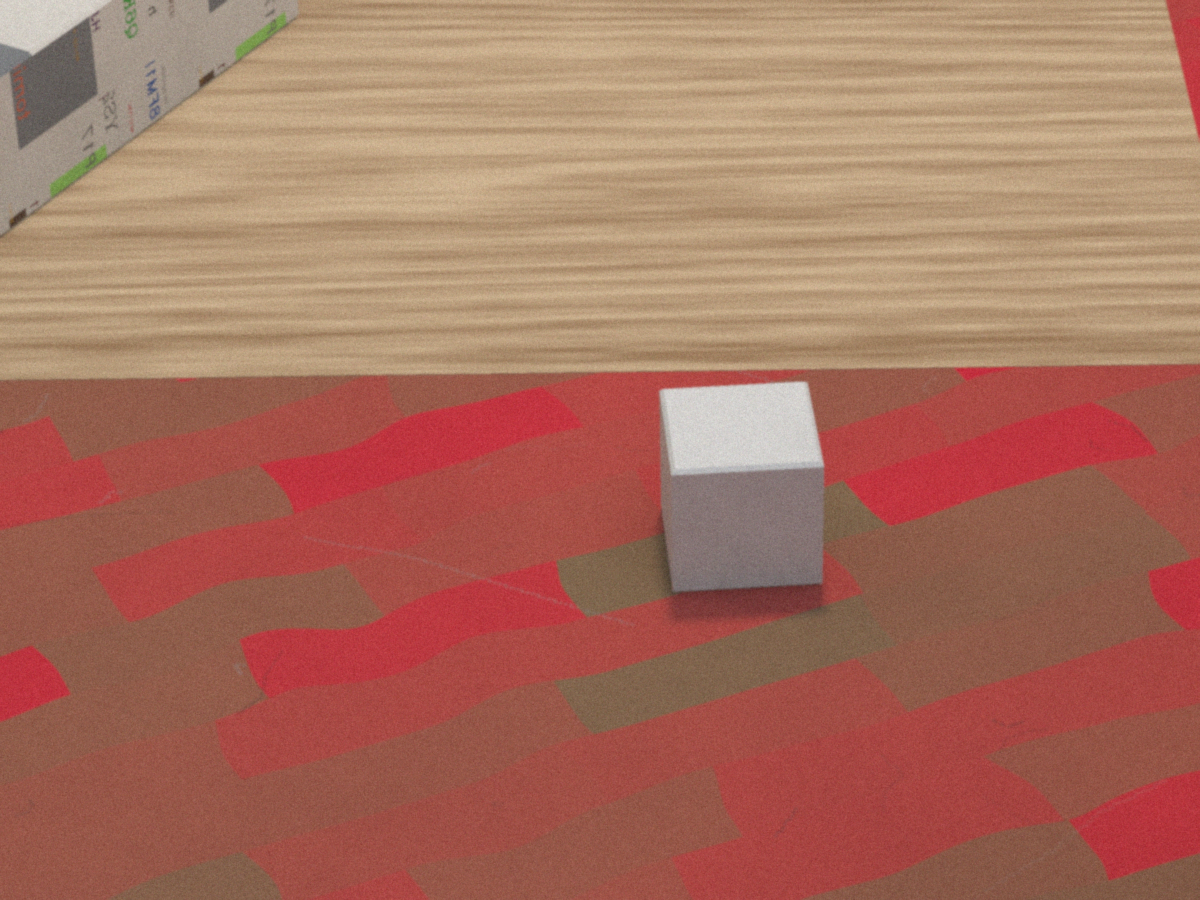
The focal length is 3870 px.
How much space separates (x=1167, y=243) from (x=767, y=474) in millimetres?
152

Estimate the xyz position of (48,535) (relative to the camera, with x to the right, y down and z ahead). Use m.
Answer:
(-0.106, 0.016, 0.744)

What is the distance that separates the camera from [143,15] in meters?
0.858

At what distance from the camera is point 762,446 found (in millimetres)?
714

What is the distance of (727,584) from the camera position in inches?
28.47

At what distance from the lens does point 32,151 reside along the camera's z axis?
836 millimetres

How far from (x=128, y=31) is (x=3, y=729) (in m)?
0.214

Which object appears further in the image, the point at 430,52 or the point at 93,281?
the point at 430,52

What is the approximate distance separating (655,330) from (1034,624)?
123 millimetres

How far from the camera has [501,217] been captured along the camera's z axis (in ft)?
2.747

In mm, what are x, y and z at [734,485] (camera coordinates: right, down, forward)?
(25, 7, 710)

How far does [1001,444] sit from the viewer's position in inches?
30.02

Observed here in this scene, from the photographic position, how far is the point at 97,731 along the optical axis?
2.276 feet

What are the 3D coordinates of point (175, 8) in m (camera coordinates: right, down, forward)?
(-0.095, -0.099, 0.868)

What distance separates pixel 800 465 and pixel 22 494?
15.7 cm

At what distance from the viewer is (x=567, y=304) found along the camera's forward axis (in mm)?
808

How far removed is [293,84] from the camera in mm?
888

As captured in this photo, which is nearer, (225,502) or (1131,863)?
(1131,863)

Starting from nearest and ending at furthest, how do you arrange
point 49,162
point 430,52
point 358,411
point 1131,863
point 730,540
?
point 1131,863
point 730,540
point 358,411
point 49,162
point 430,52

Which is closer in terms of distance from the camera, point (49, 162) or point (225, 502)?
point (225, 502)

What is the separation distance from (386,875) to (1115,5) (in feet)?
1.134

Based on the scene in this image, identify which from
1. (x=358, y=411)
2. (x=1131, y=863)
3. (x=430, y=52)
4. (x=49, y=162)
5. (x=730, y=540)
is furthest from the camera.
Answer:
(x=430, y=52)

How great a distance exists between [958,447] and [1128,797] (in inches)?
4.34
